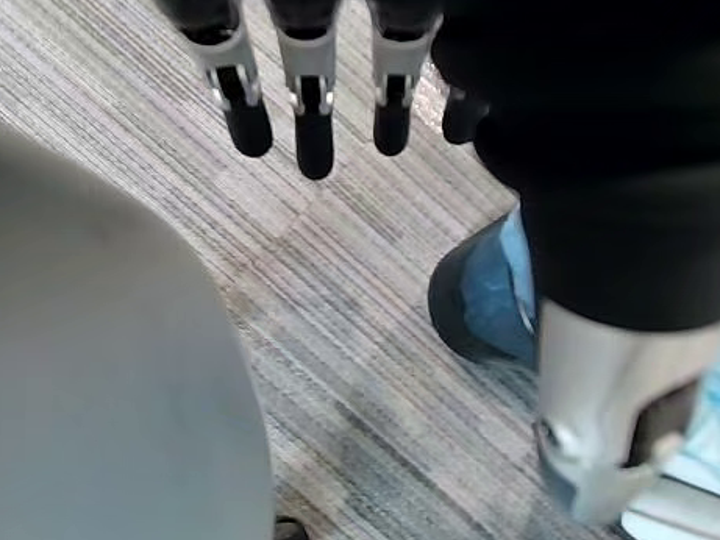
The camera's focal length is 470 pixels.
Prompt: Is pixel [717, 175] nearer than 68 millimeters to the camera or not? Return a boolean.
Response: true

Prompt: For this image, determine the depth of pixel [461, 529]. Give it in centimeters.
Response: 60.4 centimeters

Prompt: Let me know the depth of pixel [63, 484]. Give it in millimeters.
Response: 127 millimeters

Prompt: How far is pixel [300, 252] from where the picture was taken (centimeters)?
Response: 60.3 centimeters

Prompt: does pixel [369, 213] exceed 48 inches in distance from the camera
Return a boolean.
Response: false

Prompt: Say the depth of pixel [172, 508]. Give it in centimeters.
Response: 15.1 centimeters

